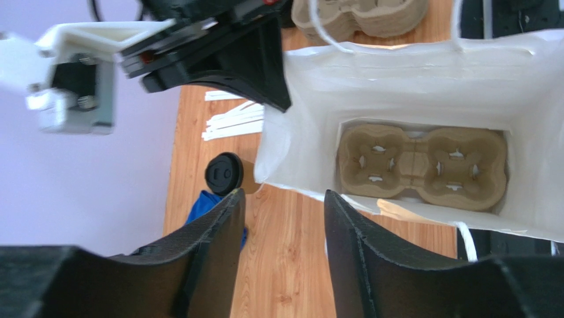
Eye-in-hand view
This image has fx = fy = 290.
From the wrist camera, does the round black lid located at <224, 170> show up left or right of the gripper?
Left

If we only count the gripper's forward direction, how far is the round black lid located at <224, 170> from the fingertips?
About 254 millimetres

